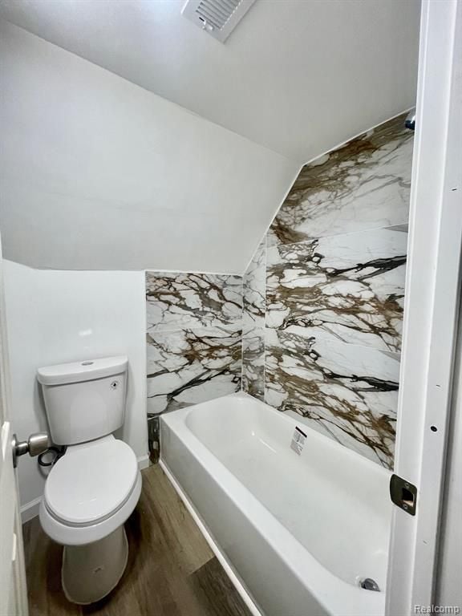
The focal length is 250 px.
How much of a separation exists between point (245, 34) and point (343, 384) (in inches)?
64.4

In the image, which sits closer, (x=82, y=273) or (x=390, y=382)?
(x=390, y=382)

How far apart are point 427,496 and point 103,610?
1438 millimetres

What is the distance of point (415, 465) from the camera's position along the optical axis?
399 millimetres

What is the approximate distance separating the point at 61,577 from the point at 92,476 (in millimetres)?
469

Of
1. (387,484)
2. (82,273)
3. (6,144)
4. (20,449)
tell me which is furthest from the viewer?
(82,273)

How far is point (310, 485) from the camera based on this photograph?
1543 millimetres

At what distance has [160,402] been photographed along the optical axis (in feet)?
6.16

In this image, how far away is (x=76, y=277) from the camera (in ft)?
4.96

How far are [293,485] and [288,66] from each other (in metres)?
2.14

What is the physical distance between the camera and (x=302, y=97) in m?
1.07

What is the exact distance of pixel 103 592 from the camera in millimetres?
1076

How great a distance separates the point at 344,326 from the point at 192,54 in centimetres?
141

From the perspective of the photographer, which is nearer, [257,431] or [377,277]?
[377,277]

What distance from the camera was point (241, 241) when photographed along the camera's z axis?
6.24ft

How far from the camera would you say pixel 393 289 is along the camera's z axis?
1.24 m

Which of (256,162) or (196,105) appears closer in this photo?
(196,105)

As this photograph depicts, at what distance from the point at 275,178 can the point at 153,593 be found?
7.46 ft

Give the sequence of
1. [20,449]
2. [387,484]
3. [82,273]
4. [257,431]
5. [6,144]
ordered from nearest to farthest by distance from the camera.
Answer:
[20,449] < [6,144] < [387,484] < [82,273] < [257,431]

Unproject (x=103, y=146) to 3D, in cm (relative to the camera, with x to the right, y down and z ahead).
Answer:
(-58, -74, 113)

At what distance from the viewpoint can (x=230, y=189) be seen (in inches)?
60.6

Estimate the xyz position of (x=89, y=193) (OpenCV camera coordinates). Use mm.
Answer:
(-718, -579, 1255)

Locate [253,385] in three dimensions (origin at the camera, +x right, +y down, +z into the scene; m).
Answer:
(0.19, 0.68, 2.16)
